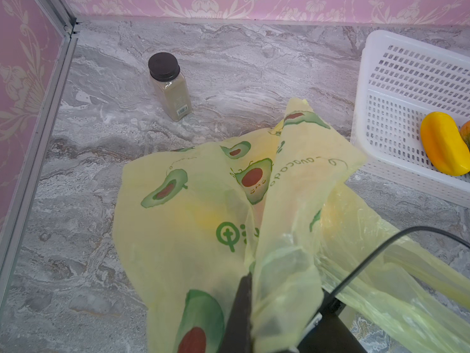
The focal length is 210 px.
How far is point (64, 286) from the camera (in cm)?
28.8
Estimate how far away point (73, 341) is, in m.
0.267
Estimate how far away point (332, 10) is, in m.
0.558
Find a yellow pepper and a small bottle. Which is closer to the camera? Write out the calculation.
Yellow pepper: pixel (446, 148), depth ≈ 38.5 cm
Small bottle: pixel (168, 80), depth ≈ 32.0 cm
Comparison: 32.0 < 38.5
Answer: small bottle
